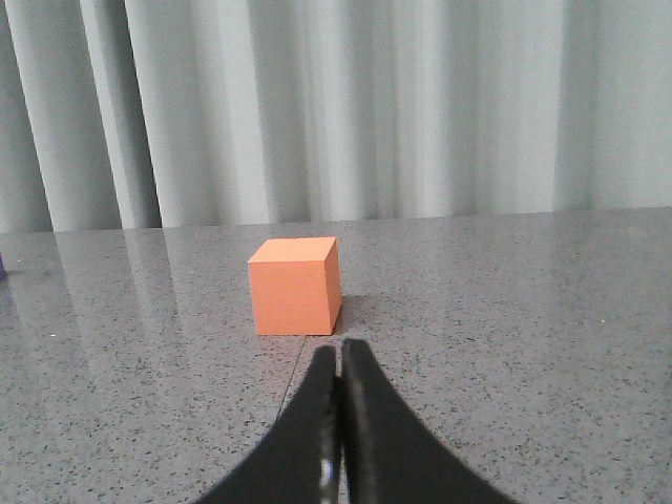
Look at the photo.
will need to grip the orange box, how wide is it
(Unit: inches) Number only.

2.9

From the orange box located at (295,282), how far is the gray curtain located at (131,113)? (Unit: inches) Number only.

19.1

